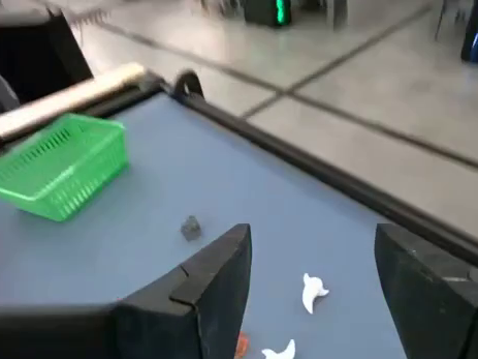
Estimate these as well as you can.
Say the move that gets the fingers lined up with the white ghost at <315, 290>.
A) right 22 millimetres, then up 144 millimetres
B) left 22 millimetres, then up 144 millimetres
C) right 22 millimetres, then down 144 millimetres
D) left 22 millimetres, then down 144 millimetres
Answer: C)
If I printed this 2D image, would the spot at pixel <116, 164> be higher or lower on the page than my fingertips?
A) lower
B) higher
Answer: B)
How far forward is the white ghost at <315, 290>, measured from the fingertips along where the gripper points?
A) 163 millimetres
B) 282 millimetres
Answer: A)
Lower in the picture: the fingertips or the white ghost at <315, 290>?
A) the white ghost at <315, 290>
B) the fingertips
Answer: A)
